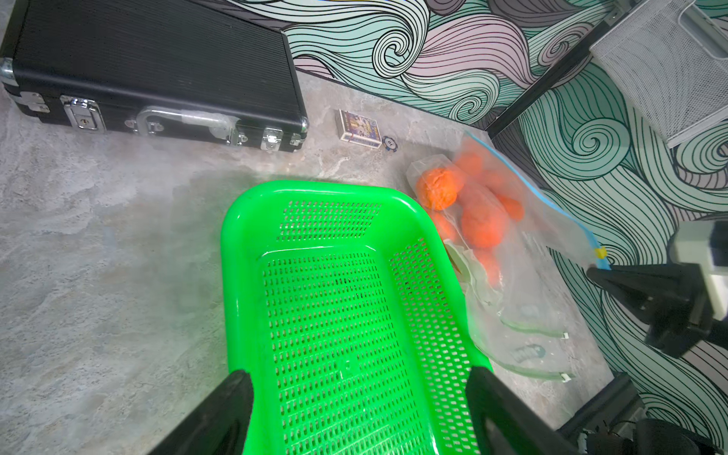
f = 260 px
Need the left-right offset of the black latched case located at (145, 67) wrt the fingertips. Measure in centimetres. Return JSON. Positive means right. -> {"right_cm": -24.5}
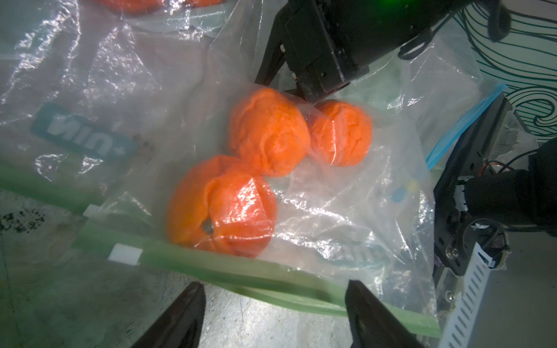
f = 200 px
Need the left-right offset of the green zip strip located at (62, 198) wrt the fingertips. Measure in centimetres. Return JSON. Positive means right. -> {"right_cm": -15.5}
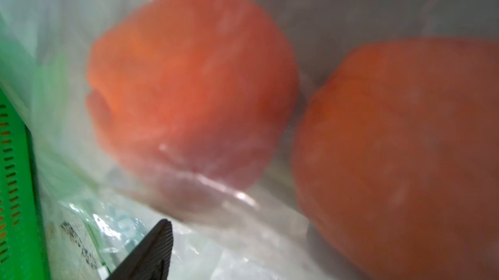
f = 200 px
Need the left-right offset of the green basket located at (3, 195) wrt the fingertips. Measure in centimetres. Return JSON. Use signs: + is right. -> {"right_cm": -19.9}
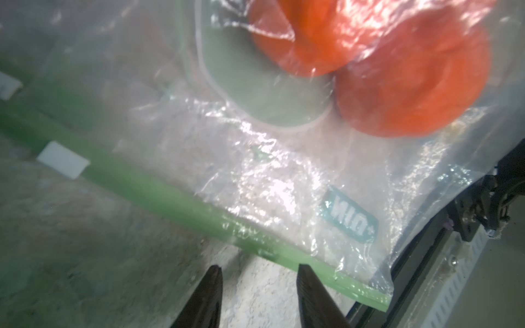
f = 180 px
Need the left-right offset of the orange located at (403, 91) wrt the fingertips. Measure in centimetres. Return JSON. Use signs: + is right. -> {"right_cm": 7.0}
